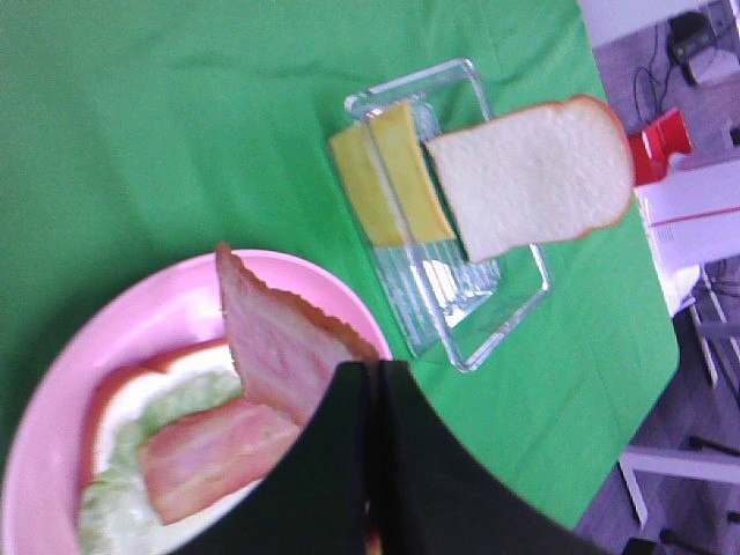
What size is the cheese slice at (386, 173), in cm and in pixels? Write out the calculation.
Real size: about 7.8 cm
Edges: (369, 123), (410, 242)
Size in pixels = sqrt((410 - 369)^2 + (242 - 123)^2) = 126 px
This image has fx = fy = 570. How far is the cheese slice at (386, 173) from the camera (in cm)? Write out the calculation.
Depth = focal length * real size / size in pixels = 570 * 7.8 / 126 = 35.3 cm
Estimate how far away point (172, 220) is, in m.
0.307
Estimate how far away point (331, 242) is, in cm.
37.7
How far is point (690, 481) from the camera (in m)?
2.589
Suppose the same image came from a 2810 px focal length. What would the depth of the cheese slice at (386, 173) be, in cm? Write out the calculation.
Depth = focal length * real size / size in pixels = 2810 * 7.8 / 126 = 174.0 cm
